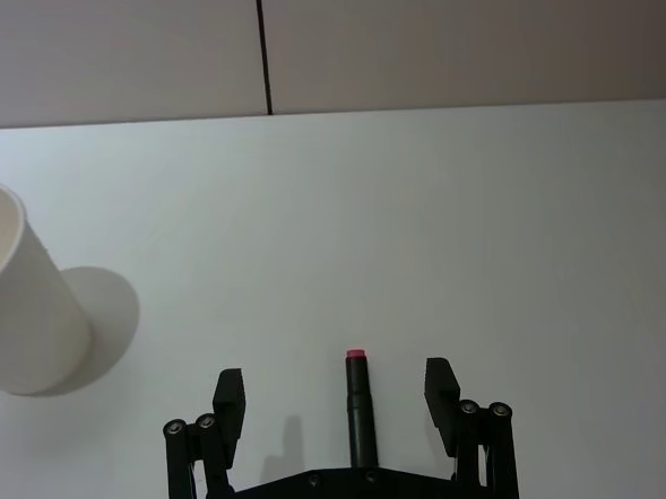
Checking: how far is the pen at (357, 409) from my camera right now, in cm? A rough figure will do. 29 cm
What depth would a depth sensor at the camera report for the table at (530, 259), in cm? A rough figure will do. 39 cm
Where along the depth axis is point (297, 92), counting from the camera, in cm? A rough figure will do. 48 cm
